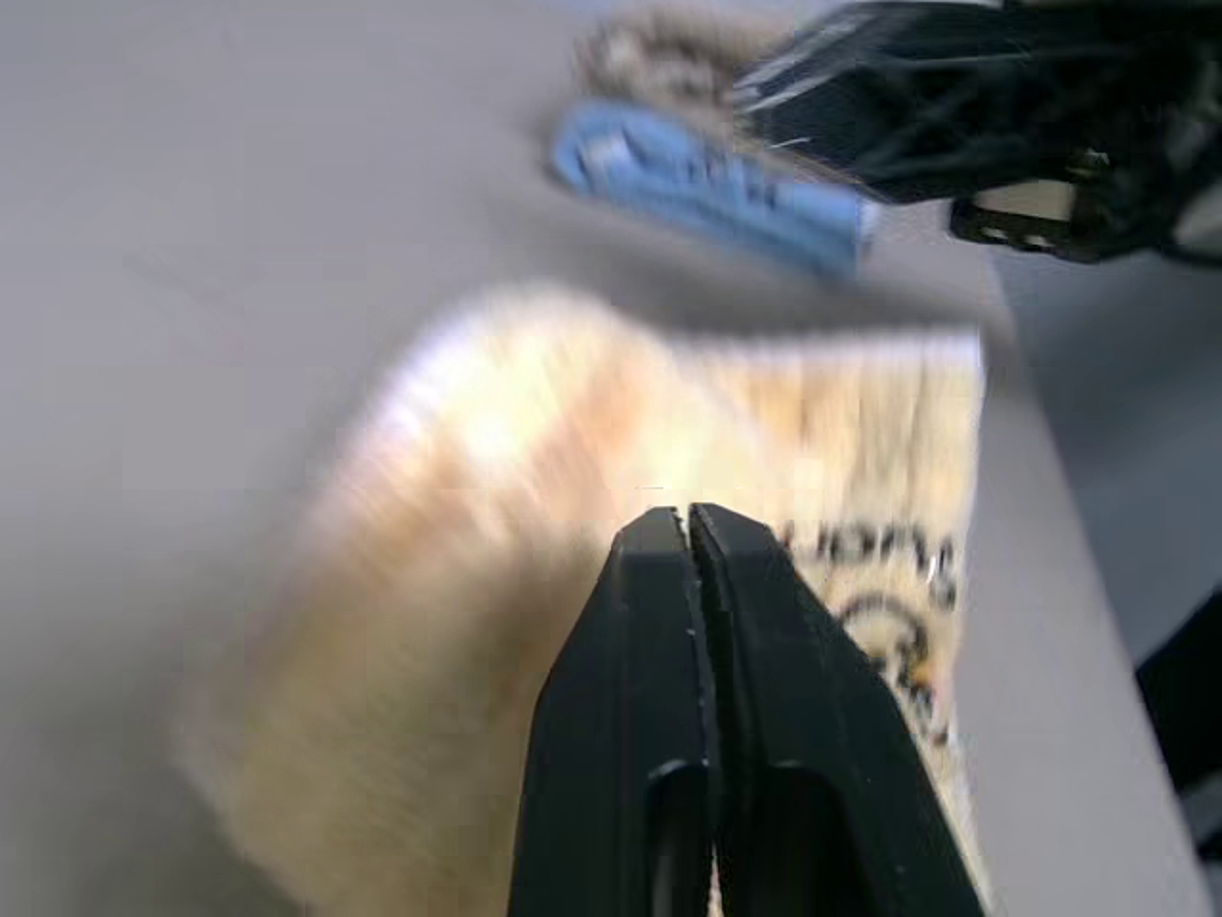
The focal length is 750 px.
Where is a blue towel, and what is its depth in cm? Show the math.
Location: (621, 153)
Edge pixels: (559, 130), (861, 238)
Size in pixels = √((861 - 559)² + (238 - 130)²) = 321 px
True size ≈ 14.9 cm
Depth = focal length × true size / size in pixels = 750 × 14.9 / 321 = 34.8 cm
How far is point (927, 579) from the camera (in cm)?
13.9
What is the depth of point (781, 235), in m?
0.351
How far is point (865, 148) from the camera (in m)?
0.122
